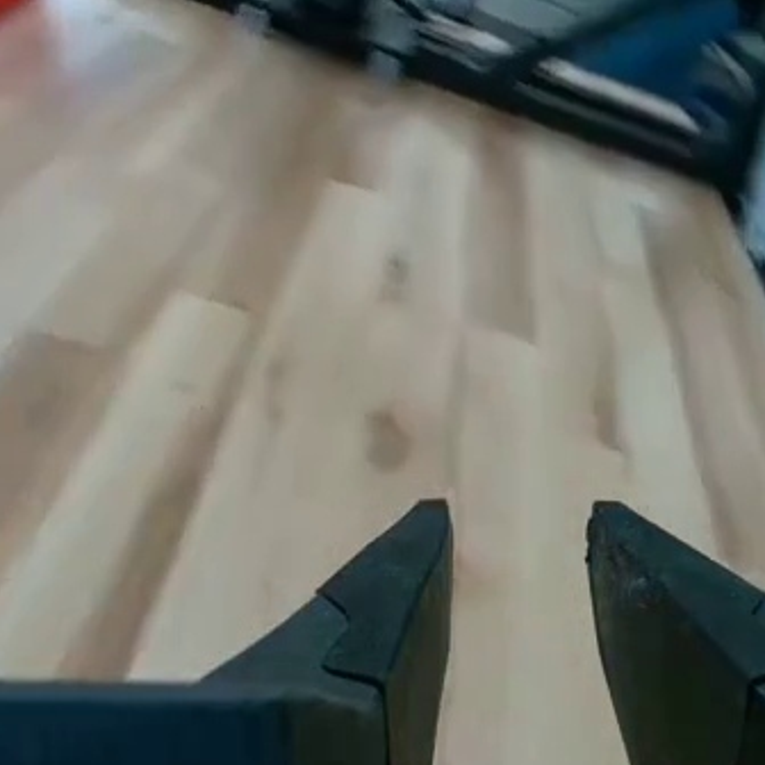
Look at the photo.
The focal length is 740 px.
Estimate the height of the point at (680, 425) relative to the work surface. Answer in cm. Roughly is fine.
0 cm
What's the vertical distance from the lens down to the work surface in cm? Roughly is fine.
23 cm
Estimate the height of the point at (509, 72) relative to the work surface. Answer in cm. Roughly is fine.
3 cm
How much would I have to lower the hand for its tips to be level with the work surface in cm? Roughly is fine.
15 cm
